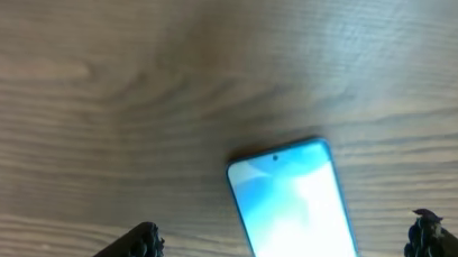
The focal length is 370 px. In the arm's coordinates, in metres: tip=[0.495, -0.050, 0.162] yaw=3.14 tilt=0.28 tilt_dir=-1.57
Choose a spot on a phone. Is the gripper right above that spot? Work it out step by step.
Phone: at (284, 180)
Going straight down, the gripper lands at: (272, 119)
Error right in the picture ~ 0.009 m
Error up in the picture ~ -0.043 m
Picture right, in the arm's axes = (cos(yaw), sin(yaw)) = (cos(3.14), sin(3.14)) = (-1.000, 0.002)
Picture up, in the arm's axes = (-sin(yaw), cos(yaw)) = (-0.002, -1.000)
Move = error right * picture right + error up * picture up = 0.009 * (-1.000, 0.002) + (-0.043) * (-0.002, -1.000) = (-0.009, 0.043) m
Target = tip + move = (0.495, -0.050) + (-0.009, 0.043) = (0.486, -0.007) m
Length of the move = sqrt((-0.009)**2 + 0.043**2) = 0.044 m
Lined up (within 0.02 m)? 0.044 >= 0.02, so no
